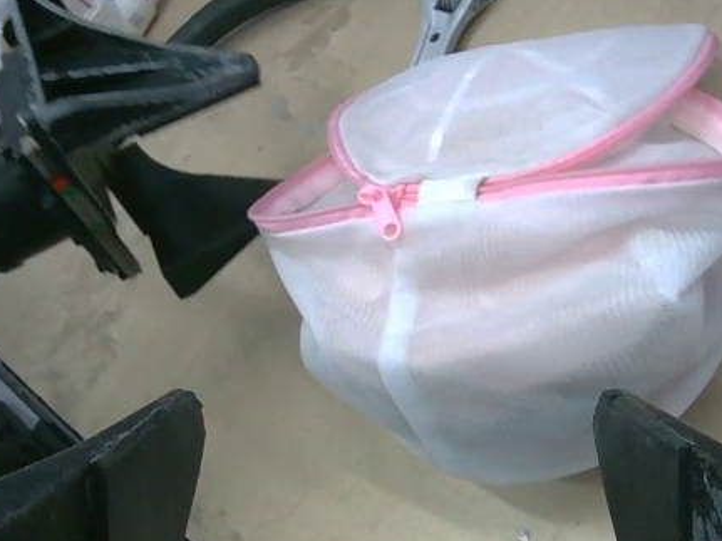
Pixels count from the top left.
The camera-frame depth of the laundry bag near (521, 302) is 227 mm.
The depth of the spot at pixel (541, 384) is 225 mm.
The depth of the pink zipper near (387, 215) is 252 mm.
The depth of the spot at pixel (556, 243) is 224 mm.
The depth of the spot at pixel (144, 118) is 281 mm.
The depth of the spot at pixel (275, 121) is 501 mm.
